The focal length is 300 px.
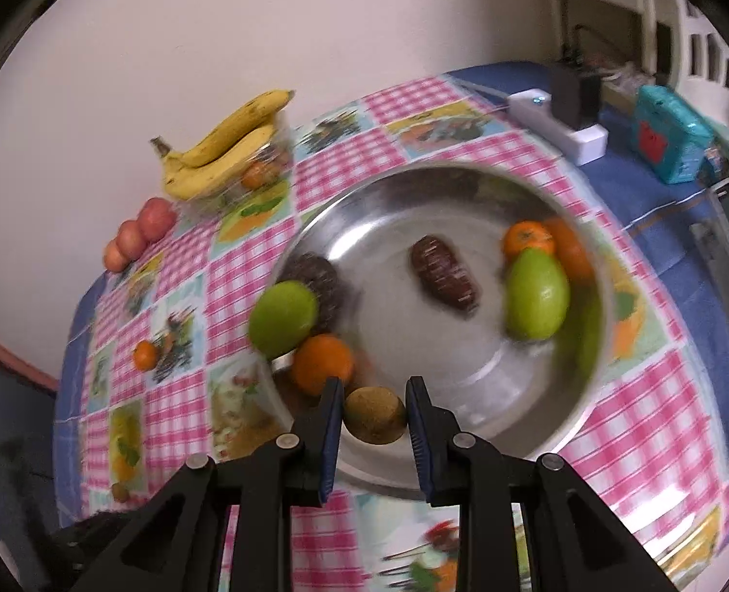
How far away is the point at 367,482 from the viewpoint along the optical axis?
0.419 feet

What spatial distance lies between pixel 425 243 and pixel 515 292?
2.57 inches

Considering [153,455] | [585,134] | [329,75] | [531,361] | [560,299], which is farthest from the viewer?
[329,75]

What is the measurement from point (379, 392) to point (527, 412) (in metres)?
0.093

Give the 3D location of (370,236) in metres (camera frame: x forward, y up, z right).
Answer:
(0.240, 0.049, 0.005)

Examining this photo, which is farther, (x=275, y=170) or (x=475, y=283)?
(x=275, y=170)

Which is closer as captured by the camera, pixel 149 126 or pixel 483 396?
pixel 483 396

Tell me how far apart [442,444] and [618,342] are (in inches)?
5.91

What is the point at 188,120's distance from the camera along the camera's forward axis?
1.196 ft

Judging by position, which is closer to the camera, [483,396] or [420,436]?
[420,436]

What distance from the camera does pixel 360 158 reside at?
298 millimetres

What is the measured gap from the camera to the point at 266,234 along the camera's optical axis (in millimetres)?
290

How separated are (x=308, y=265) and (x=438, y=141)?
18.8cm

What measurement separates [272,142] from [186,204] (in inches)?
5.42

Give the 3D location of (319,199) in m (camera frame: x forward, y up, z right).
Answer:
(0.284, 0.097, -0.046)

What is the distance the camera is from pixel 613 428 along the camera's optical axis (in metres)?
0.113

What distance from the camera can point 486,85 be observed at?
317 millimetres

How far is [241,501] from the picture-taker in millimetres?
53

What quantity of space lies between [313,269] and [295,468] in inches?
5.90

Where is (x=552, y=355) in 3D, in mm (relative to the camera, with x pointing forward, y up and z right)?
(150, -35, 113)

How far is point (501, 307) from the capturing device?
0.588 feet

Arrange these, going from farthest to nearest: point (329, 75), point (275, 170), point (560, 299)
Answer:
point (329, 75)
point (275, 170)
point (560, 299)

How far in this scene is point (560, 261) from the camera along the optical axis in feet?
0.535
